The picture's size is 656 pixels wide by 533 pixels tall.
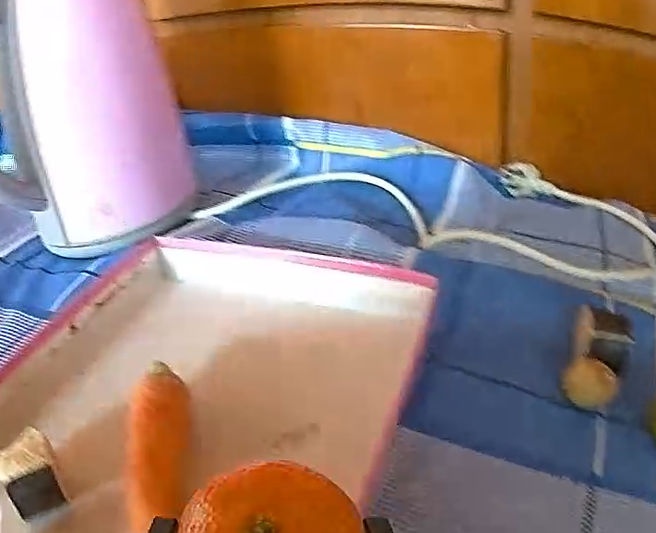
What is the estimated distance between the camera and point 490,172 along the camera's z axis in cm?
49.3

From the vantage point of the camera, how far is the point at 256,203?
0.463 metres

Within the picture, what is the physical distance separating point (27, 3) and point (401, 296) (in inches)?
12.45

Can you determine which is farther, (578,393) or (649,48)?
(649,48)

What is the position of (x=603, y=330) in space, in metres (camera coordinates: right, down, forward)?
(0.146, 0.027, 0.273)

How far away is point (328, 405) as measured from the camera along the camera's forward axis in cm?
26.0

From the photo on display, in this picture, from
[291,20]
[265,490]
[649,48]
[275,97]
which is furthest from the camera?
[275,97]

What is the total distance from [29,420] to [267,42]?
41.7 cm

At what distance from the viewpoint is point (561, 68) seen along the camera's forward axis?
0.443m

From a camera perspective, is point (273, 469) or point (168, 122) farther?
point (168, 122)

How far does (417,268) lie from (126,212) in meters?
0.217

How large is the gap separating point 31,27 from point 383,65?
301 millimetres

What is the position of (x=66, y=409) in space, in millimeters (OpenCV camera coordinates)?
(-133, 70, 260)

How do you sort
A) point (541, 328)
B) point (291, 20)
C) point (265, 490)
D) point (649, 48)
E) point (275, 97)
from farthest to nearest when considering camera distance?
1. point (275, 97)
2. point (291, 20)
3. point (649, 48)
4. point (541, 328)
5. point (265, 490)

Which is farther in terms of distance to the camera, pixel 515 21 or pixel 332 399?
pixel 515 21

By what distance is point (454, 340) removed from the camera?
308 mm

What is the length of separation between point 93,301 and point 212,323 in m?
0.071

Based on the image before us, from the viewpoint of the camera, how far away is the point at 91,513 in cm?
20.4

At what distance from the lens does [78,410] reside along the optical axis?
0.852 feet

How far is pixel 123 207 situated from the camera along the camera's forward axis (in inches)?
15.95

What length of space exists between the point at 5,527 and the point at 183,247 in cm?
20.8

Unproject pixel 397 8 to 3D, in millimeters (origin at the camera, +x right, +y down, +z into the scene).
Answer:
(66, -234, 474)

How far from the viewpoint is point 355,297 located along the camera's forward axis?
32.2 centimetres
